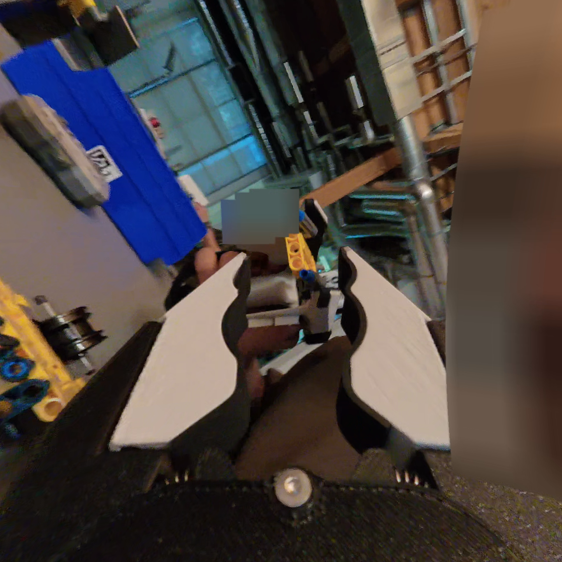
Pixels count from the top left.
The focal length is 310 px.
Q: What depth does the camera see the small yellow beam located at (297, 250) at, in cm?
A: Depth: 16.5 centimetres.
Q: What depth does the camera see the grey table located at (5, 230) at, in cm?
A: Depth: 20.3 centimetres.
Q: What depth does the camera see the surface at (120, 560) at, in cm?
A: Depth: 4.4 centimetres.
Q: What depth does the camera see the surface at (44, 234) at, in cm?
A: Depth: 24.5 centimetres.
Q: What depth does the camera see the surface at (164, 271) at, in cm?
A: Depth: 56.2 centimetres.
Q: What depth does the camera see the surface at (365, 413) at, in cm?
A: Depth: 6.6 centimetres.
